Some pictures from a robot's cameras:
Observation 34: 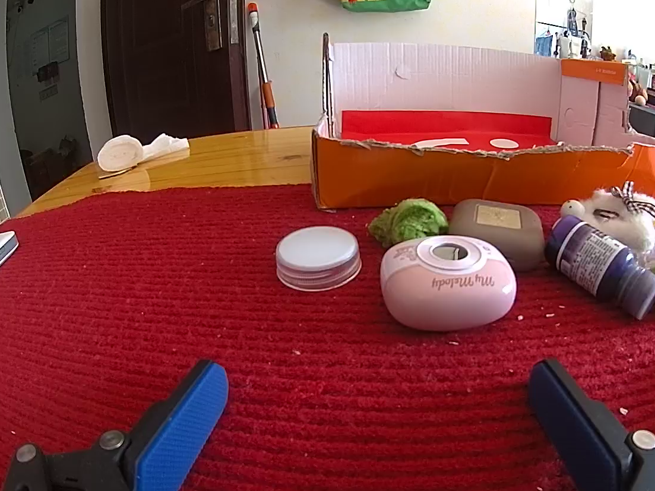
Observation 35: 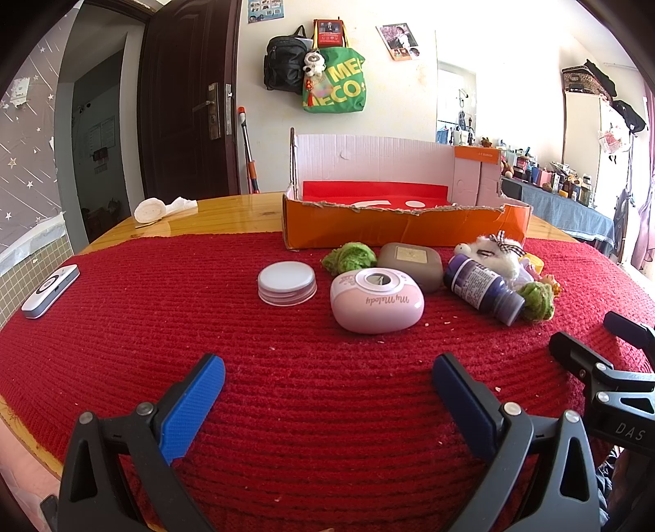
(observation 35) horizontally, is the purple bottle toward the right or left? Right
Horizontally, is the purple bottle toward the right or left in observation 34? Right
